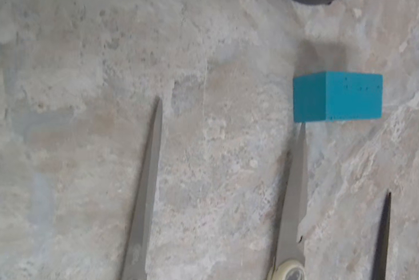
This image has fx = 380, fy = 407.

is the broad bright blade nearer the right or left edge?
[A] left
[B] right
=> A
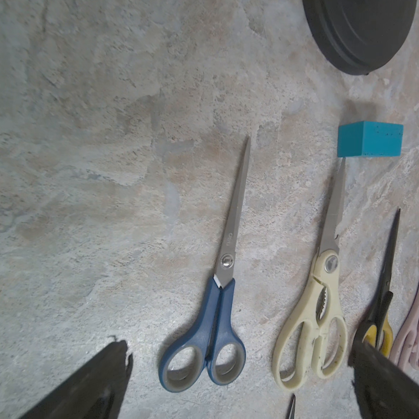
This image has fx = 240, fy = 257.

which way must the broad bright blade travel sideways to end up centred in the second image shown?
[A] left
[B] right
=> A
